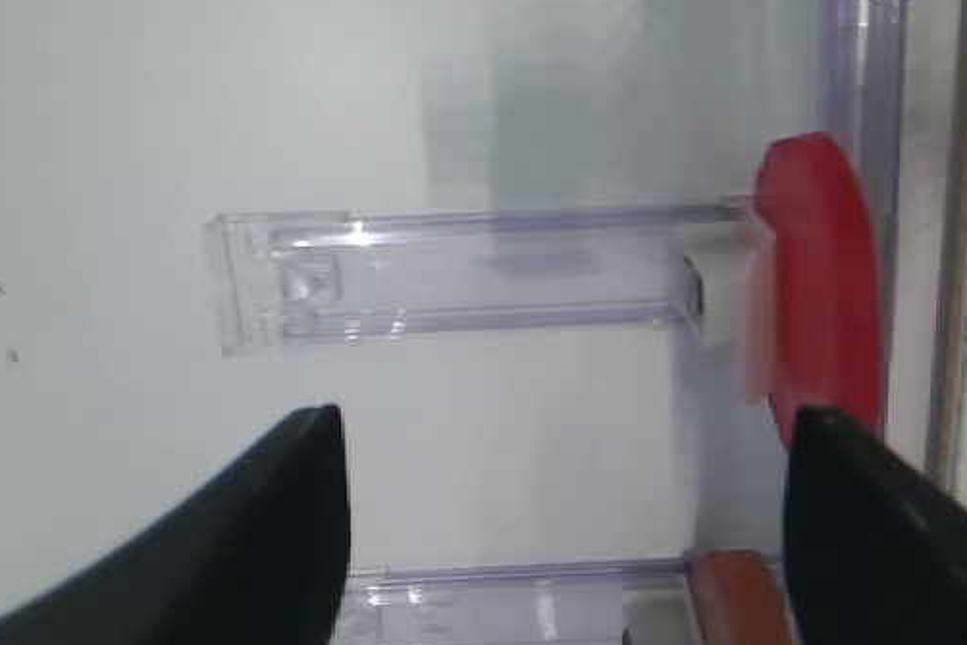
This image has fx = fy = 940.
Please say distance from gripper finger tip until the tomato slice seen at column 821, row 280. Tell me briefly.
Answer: Estimated at 9.1 centimeters.
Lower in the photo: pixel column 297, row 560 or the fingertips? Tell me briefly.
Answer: Pixel column 297, row 560 is lower in the photo.
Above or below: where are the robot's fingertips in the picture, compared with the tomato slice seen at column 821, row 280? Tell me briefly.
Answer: In the picture, the robot's fingertips are below the tomato slice seen at column 821, row 280.
